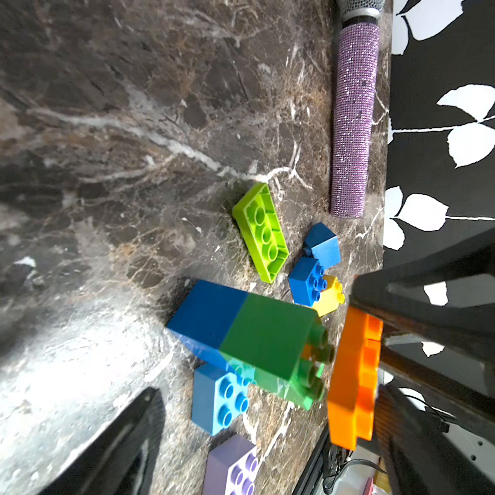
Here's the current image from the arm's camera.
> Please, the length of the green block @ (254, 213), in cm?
6.9 cm.
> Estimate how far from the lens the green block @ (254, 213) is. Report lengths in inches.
7.4 in.
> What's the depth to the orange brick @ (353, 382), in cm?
10.0 cm.
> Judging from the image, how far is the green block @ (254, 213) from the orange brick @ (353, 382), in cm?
11.7 cm.
